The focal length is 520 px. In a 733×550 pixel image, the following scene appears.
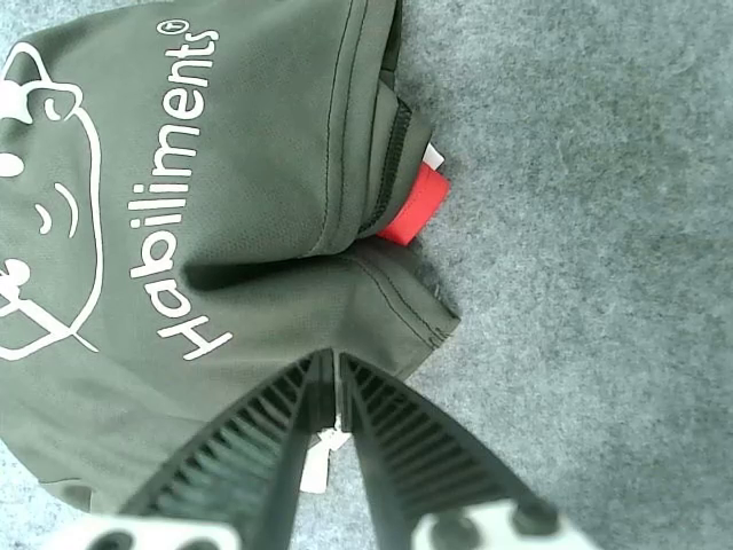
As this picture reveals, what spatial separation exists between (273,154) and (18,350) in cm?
14.7

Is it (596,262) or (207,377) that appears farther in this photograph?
(596,262)

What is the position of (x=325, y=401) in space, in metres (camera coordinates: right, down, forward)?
(-0.009, 0.030, 0.122)

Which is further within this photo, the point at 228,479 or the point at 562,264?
the point at 562,264

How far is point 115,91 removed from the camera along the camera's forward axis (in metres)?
0.187

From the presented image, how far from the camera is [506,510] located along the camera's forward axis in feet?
0.255

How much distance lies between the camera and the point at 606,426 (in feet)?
0.826

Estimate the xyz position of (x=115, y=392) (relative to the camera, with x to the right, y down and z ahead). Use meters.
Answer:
(-0.108, 0.050, 0.225)

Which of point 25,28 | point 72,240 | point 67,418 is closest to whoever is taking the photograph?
point 72,240

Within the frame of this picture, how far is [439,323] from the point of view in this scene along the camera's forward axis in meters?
0.244

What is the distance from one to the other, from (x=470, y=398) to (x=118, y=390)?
6.42 inches

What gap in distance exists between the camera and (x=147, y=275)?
0.164 metres

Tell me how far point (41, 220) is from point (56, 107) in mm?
43

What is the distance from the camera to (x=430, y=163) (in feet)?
0.790

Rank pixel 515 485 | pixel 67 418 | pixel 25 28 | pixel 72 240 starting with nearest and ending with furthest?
pixel 515 485 < pixel 72 240 < pixel 67 418 < pixel 25 28

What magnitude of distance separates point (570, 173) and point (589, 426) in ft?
0.402

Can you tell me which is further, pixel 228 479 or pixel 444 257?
pixel 444 257

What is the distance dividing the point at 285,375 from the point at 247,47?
13.2 cm

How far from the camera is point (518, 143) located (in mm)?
243

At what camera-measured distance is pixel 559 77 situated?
0.238 meters

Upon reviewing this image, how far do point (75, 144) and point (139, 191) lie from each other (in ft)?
0.127

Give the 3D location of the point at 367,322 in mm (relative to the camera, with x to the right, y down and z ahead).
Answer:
(1, 20, 219)

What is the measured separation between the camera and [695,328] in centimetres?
24.2
